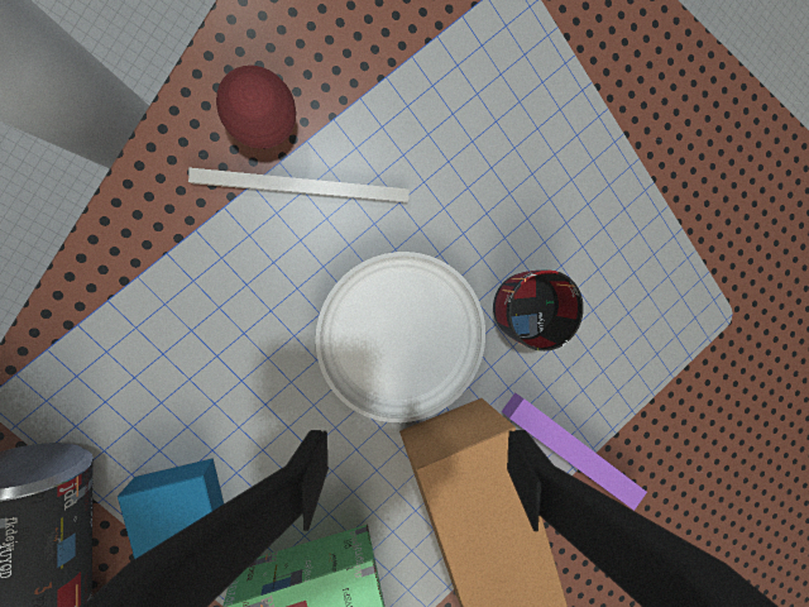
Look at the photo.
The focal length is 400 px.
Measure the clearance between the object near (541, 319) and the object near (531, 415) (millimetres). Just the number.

44

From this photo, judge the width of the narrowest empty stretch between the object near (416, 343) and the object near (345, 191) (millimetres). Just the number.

38

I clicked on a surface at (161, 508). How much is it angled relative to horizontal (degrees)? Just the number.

0

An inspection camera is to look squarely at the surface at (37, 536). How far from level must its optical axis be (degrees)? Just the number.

49

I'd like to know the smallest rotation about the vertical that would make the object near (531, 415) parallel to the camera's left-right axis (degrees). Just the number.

38

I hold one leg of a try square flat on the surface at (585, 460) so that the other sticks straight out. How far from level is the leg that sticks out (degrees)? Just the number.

90

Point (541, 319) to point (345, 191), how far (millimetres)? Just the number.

189

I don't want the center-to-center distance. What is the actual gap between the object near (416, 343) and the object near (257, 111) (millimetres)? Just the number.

95

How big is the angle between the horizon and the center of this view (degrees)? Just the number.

77

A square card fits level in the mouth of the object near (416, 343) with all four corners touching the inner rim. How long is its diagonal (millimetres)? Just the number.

125

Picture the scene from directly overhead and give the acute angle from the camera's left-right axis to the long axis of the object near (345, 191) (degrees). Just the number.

3

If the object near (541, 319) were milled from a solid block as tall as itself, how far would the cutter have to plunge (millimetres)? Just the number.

33

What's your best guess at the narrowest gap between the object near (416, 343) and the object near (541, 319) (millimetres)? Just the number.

11

